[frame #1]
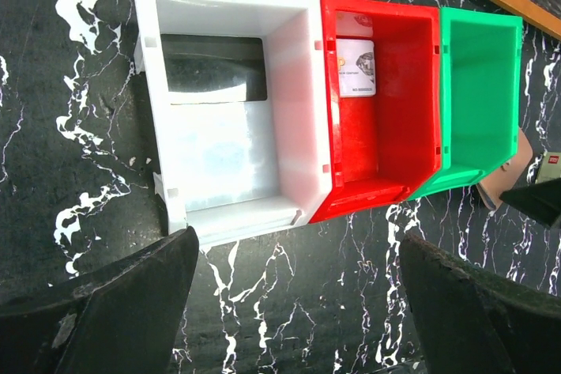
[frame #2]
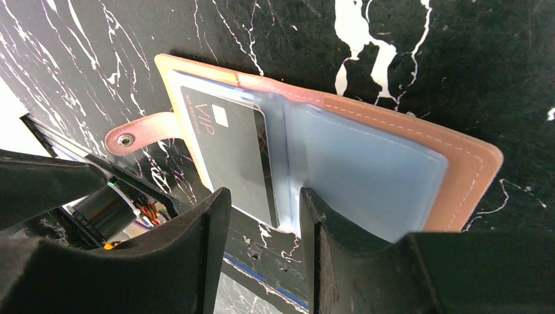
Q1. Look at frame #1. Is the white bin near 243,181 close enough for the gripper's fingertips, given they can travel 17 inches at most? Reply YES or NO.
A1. YES.

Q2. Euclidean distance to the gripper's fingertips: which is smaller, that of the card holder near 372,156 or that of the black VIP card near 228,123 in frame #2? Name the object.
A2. black VIP card

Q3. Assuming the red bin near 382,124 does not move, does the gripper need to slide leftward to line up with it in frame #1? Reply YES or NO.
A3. NO.

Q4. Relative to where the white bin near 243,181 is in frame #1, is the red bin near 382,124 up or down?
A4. up

